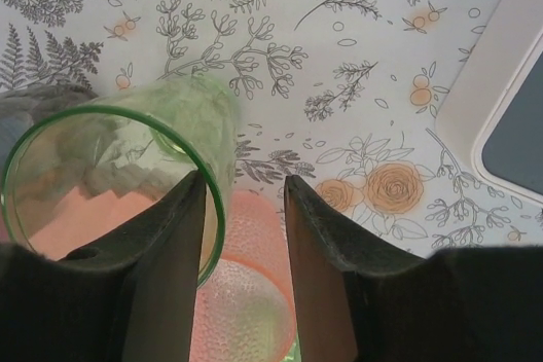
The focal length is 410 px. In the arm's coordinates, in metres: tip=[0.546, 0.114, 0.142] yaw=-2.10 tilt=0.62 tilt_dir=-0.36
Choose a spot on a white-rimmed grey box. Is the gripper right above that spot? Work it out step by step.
White-rimmed grey box: pixel (535, 111)
Going straight down, the gripper lands at: (270, 109)
Error right in the picture ≈ 0.134 m
Error up in the picture ≈ 0.015 m
Picture right, in the arm's axes = (cos(yaw), sin(yaw)) = (cos(-2.10), sin(-2.10)) = (-0.505, -0.863)
Picture up, in the arm's axes = (-sin(yaw), cos(yaw)) = (0.863, -0.505)
Move = error right × picture right + error up × picture up = 0.134 × (-0.505, -0.863) + 0.015 × (0.863, -0.505) = (-0.055, -0.123) m
New position = tip + move = (0.546, 0.114) + (-0.055, -0.123) = (0.491, -0.009) m
Distance to move = √((-0.055)² + (-0.123)²) = 0.135 m
Lined up (within 0.02 m)? 0.135 ≥ 0.02, so no
